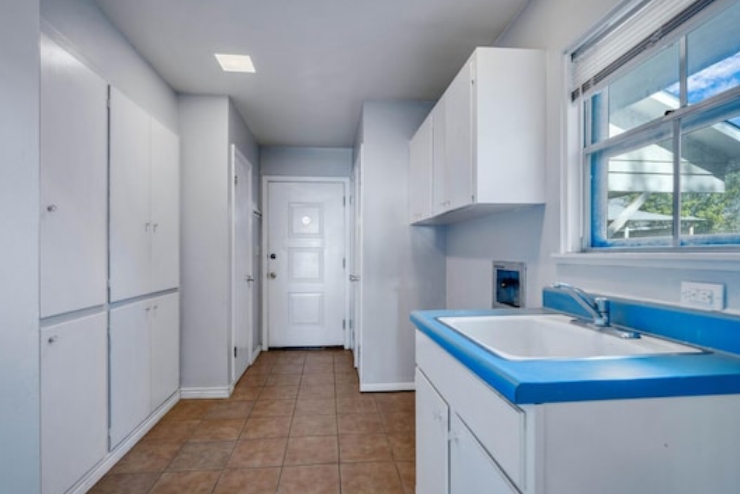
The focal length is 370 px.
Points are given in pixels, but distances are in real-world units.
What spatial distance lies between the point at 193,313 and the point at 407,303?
1.74 m

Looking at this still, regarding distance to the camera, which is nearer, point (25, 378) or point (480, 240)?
point (25, 378)

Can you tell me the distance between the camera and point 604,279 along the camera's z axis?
4.37 feet

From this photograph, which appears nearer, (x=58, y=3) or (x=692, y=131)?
(x=692, y=131)

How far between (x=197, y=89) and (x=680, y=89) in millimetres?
2947

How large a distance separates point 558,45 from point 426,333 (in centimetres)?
138

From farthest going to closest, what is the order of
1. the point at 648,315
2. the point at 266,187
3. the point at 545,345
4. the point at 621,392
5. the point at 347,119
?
1. the point at 266,187
2. the point at 347,119
3. the point at 545,345
4. the point at 648,315
5. the point at 621,392

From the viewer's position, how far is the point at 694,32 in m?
1.13

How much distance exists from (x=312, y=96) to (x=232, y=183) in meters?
0.96

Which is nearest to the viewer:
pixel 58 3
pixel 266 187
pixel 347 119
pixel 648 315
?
pixel 648 315

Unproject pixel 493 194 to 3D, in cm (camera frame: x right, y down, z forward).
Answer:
(55, -23, 166)

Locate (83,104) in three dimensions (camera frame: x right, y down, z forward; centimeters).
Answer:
(-134, -66, 174)

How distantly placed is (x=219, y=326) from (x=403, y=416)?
5.21ft

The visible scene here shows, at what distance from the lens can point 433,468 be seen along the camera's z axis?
1.25 meters

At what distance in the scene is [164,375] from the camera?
2541mm

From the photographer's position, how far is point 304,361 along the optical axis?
3896 millimetres

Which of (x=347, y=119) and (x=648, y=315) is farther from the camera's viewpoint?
(x=347, y=119)

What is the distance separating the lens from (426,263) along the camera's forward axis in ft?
10.2

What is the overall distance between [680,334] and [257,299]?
3838mm

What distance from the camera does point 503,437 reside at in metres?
0.76

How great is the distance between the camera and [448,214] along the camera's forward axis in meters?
2.19

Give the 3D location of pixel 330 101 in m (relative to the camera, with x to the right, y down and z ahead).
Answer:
(-0.33, -1.21, 3.15)

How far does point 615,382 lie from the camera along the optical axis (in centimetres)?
69
